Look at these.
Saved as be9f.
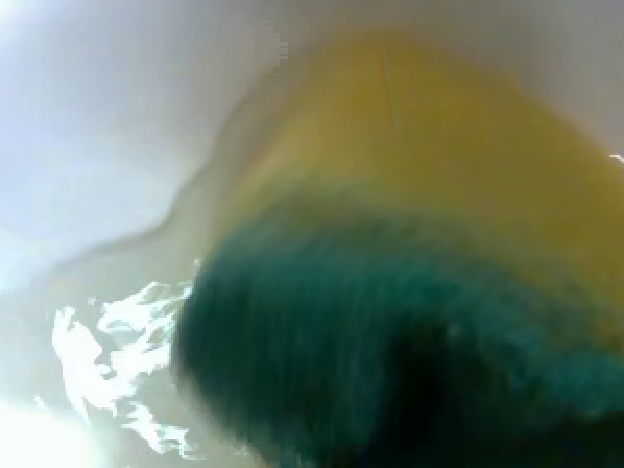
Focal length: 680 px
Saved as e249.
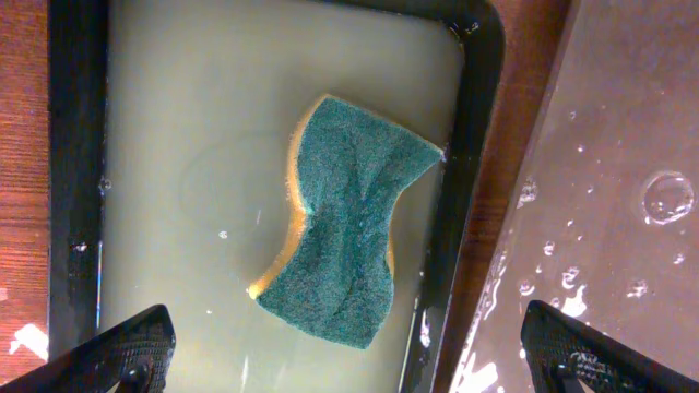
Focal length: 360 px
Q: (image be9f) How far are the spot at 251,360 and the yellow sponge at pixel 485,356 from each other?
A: 30 millimetres
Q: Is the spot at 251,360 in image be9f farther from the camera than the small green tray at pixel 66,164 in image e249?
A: Nope
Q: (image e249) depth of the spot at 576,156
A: 212 millimetres
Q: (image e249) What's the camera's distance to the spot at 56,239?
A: 157 millimetres
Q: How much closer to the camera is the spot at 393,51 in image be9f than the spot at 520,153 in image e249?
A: 129 millimetres
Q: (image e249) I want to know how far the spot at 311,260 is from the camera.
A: 179 millimetres
